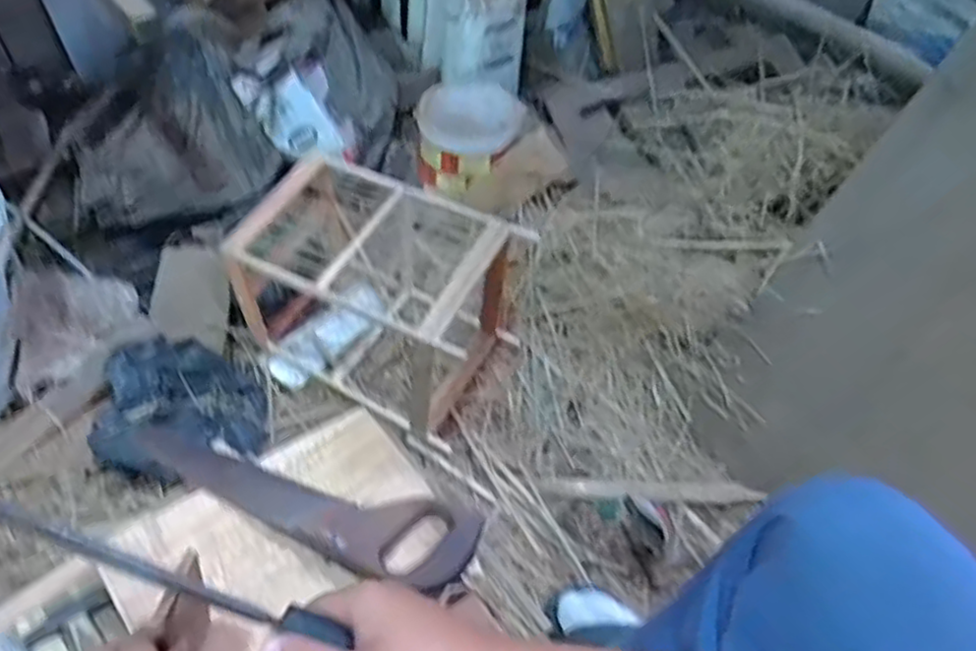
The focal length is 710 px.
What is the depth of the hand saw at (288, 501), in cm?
65.0
